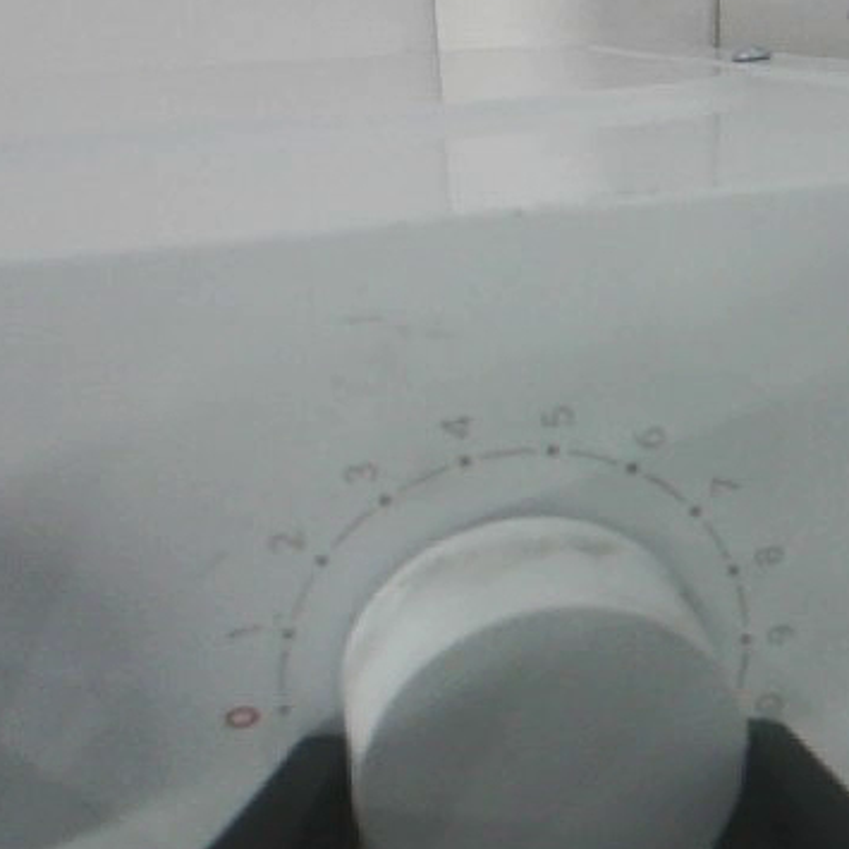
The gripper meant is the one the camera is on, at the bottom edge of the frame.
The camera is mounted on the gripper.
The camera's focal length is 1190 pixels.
Before approaching the round button located at (546, 728), the arm must first move 0.2 cm right and 1.7 cm up.
